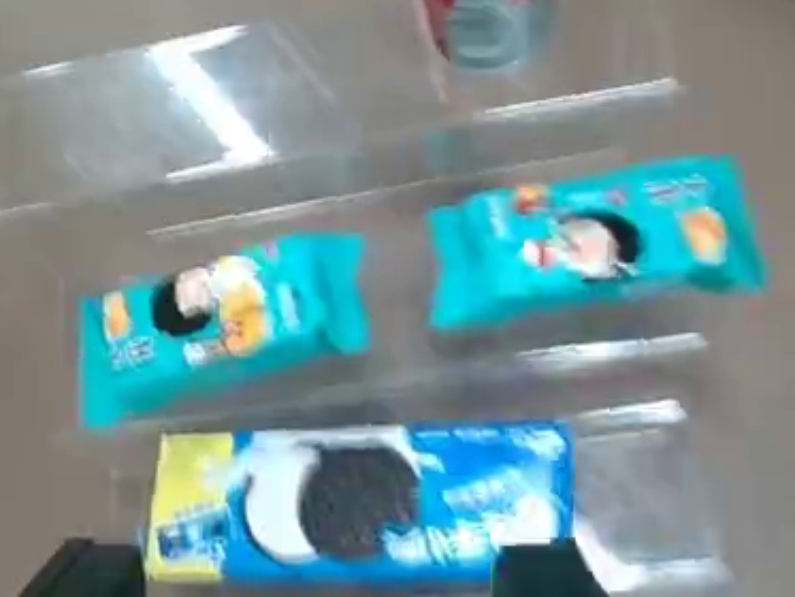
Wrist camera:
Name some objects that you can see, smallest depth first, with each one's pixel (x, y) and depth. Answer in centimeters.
blue cookie package: [653, 229]; 31.0 cm
blue cookie package: [423, 504]; 32.8 cm
teal snack package: [145, 344]; 33.4 cm
clear plastic tray: [397, 278]; 46.6 cm

